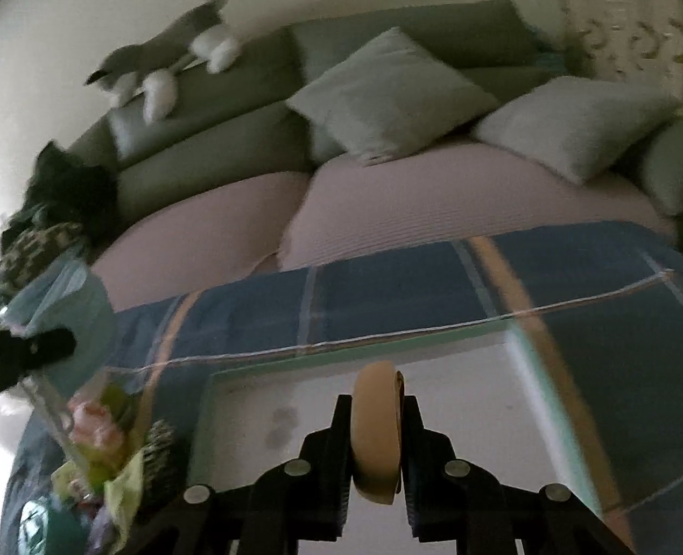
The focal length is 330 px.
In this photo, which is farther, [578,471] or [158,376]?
[158,376]

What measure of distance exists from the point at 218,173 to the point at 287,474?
1026mm

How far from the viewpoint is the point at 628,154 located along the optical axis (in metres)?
0.461

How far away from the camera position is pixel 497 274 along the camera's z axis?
35.5cm

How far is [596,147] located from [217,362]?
68.1cm

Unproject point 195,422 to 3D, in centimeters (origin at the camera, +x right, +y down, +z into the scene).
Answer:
(-15.3, 14.2, 29.3)

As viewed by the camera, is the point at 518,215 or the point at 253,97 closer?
the point at 518,215

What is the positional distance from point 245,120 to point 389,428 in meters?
1.060

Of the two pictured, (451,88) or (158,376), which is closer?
(158,376)

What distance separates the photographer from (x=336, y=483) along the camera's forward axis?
69 mm

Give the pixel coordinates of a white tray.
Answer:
(421, 396)

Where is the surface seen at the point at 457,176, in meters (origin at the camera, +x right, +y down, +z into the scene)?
(0.212, -0.194, 0.577)

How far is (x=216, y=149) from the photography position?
944 millimetres

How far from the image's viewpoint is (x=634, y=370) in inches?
7.95

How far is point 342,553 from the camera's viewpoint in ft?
0.565

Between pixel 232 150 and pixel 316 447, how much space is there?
1.018m

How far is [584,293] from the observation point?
11.47 inches

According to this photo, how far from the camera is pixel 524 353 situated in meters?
0.246
